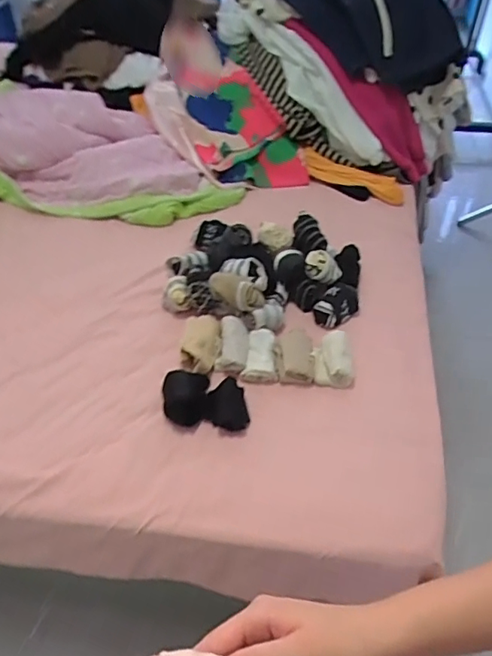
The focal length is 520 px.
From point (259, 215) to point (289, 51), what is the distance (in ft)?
1.527

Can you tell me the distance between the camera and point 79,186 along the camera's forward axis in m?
1.307

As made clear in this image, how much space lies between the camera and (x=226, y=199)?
1.321 meters

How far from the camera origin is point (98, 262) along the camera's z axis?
1155mm

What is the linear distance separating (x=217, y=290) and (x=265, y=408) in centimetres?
25.1

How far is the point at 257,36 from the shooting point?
56.89 inches

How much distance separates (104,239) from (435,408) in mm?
801

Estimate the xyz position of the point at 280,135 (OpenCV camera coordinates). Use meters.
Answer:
(0.089, -0.492, 1.324)

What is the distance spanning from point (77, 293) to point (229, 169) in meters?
0.520

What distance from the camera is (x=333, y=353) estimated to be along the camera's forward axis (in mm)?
920

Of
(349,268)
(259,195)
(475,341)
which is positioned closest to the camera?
(349,268)

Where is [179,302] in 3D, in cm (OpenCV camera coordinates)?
(-12.9, -5.0, 100.7)

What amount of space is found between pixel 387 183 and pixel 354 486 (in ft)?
2.668

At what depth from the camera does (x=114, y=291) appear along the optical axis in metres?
1.115

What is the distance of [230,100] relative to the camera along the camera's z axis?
137.2 centimetres

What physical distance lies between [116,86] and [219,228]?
2.463 ft

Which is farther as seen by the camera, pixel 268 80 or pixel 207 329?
pixel 268 80

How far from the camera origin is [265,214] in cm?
132.9

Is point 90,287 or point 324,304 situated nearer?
point 324,304

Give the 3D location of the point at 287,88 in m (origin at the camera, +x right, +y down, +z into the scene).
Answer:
(0.108, -0.628, 1.363)

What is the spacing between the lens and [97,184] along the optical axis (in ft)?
4.309

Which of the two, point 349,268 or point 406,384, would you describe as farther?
point 349,268

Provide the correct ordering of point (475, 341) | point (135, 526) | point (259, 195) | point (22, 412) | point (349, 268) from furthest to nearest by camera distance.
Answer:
point (475, 341), point (259, 195), point (349, 268), point (22, 412), point (135, 526)
